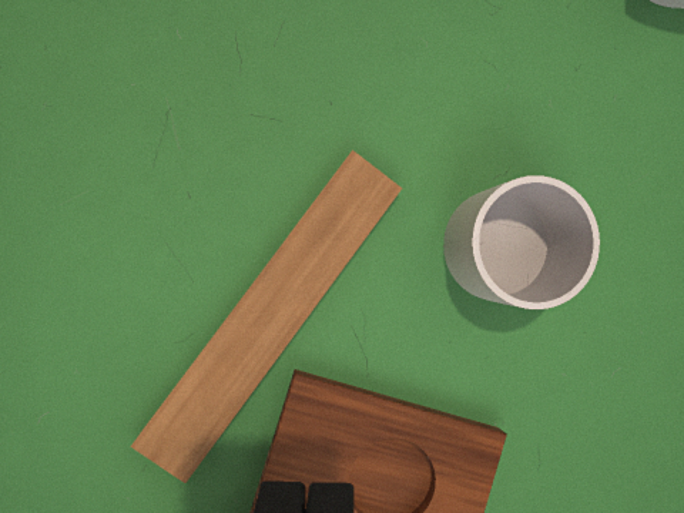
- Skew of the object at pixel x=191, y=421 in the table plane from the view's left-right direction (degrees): 53 degrees
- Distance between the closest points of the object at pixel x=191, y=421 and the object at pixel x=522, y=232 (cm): 3 cm
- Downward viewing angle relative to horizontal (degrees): 84 degrees
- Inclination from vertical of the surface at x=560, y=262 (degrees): 1 degree
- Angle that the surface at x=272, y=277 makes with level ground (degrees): 0 degrees
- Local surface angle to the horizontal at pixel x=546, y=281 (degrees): 89 degrees
